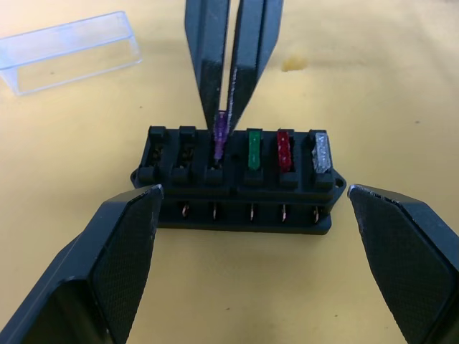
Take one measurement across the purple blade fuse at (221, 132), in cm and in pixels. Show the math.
Physical size ≈ 2.0 cm
Edge pixels: (221, 110), (221, 158)
Size in pixels = 158 − 110 = 48 px
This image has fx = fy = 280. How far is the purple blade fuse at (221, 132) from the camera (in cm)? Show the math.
Depth = focal length × physical size ÷ size in pixels = 280 × 2.0 ÷ 48 = 11.7 cm
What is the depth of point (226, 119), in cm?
11.4
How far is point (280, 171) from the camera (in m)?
0.121
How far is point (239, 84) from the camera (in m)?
0.106
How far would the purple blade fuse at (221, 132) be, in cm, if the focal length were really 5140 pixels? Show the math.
Depth = focal length × physical size ÷ size in pixels = 5140 × 2.0 ÷ 48 = 214.2 cm
